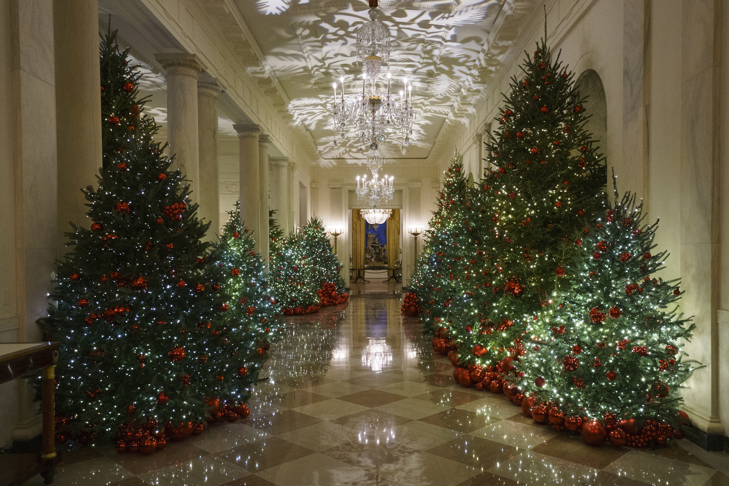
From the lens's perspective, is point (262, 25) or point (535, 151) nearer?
point (535, 151)

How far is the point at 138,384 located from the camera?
151 inches

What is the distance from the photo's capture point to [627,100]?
15.8ft

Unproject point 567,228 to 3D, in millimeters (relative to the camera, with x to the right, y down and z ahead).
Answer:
(2195, -152, 5219)

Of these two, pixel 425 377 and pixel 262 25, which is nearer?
pixel 425 377

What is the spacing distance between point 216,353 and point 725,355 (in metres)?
4.14

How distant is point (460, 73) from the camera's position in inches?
402

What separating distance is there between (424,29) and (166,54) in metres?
4.21

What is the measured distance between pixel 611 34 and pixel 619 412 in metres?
3.97

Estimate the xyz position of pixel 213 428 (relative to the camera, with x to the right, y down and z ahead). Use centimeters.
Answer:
(-135, 167, 431)

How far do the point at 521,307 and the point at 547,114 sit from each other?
7.24ft

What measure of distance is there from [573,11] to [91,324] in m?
6.49

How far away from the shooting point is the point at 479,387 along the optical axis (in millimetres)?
5461

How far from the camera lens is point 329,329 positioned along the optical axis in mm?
9664

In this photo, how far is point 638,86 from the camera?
461 cm

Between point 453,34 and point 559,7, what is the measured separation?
2.13 metres

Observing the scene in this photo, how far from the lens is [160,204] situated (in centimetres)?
404

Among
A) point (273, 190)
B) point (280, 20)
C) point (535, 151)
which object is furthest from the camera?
point (273, 190)

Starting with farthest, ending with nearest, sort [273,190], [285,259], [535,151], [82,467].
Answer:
1. [273,190]
2. [285,259]
3. [535,151]
4. [82,467]

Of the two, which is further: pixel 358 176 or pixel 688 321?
pixel 358 176

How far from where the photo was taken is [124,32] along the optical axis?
6199 mm

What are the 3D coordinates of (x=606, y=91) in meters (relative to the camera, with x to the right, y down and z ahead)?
(2.75, -1.72, 5.47)

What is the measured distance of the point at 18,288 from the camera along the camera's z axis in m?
3.66
